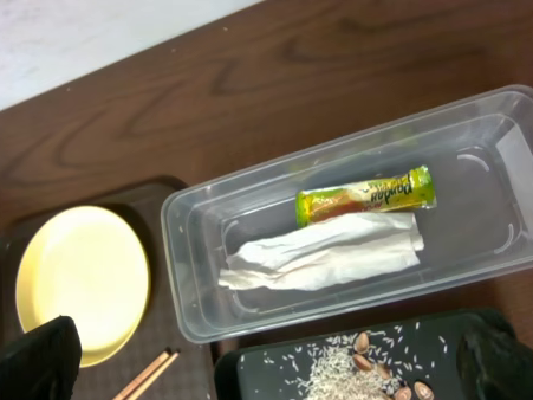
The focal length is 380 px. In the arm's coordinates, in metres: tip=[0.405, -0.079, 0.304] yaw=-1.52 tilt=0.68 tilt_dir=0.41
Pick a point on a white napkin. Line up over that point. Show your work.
White napkin: at (357, 246)
Going straight down, the gripper lands at: (345, 306)
Error right in the picture ~ 0.014 m
Error up in the picture ~ 0.055 m
Picture right, in the arm's axes = (cos(yaw), sin(yaw)) = (cos(-1.52), sin(-1.52)) = (0.051, -0.999)
Picture up, in the arm's axes = (-sin(yaw), cos(yaw)) = (0.999, 0.051)
Move = error right * picture right + error up * picture up = 0.014 * (0.051, -0.999) + 0.055 * (0.999, 0.051) = (0.056, -0.011) m
Goal = tip + move = (0.405, -0.079) + (0.056, -0.011) = (0.461, -0.090) m
Length of the move = sqrt(0.056**2 + (-0.011)**2) = 0.057 m
Lined up to begin with (within 0.02 m)? 0.057 >= 0.02, so no
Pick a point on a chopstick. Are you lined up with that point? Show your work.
Chopstick: at (153, 368)
Going straight down, the gripper lands at: (345, 306)
Error right in the picture ~ -0.214 m
Error up in the picture ~ -0.072 m
Picture right, in the arm's axes = (cos(yaw), sin(yaw)) = (cos(-1.52), sin(-1.52)) = (0.051, -0.999)
Picture up, in the arm's axes = (-sin(yaw), cos(yaw)) = (0.999, 0.051)
Move = error right * picture right + error up * picture up = -0.214 * (0.051, -0.999) + (-0.072) * (0.999, 0.051) = (-0.083, 0.210) m
Goal = tip + move = (0.405, -0.079) + (-0.083, 0.210) = (0.322, 0.131) m
Length of the move = sqrt((-0.083)**2 + 0.210**2) = 0.226 m
Lined up (within 0.02 m)? 0.226 >= 0.02, so no
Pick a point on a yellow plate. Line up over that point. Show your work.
Yellow plate: at (84, 268)
Going straight down, the gripper lands at: (345, 306)
Error right in the picture ~ -0.316 m
Error up in the picture ~ 0.039 m
Picture right, in the arm's axes = (cos(yaw), sin(yaw)) = (cos(-1.52), sin(-1.52)) = (0.051, -0.999)
Picture up, in the arm's axes = (-sin(yaw), cos(yaw)) = (0.999, 0.051)
Move = error right * picture right + error up * picture up = -0.316 * (0.051, -0.999) + 0.039 * (0.999, 0.051) = (0.023, 0.318) m
Goal = tip + move = (0.405, -0.079) + (0.023, 0.318) = (0.428, 0.239) m
Length of the move = sqrt(0.023**2 + 0.318**2) = 0.319 m
Lined up to begin with (within 0.02 m)? 0.319 >= 0.02, so no
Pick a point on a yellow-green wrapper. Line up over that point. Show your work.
Yellow-green wrapper: at (404, 191)
Going straight down, the gripper lands at: (345, 306)
Error right in the picture ~ 0.059 m
Error up in the picture ~ 0.108 m
Picture right, in the arm's axes = (cos(yaw), sin(yaw)) = (cos(-1.52), sin(-1.52)) = (0.051, -0.999)
Picture up, in the arm's axes = (-sin(yaw), cos(yaw)) = (0.999, 0.051)
Move = error right * picture right + error up * picture up = 0.059 * (0.051, -0.999) + 0.108 * (0.999, 0.051) = (0.111, -0.053) m
Goal = tip + move = (0.405, -0.079) + (0.111, -0.053) = (0.516, -0.132) m
Length of the move = sqrt(0.111**2 + (-0.053)**2) = 0.123 m
Lined up to begin with (within 0.02 m)? 0.123 >= 0.02, so no
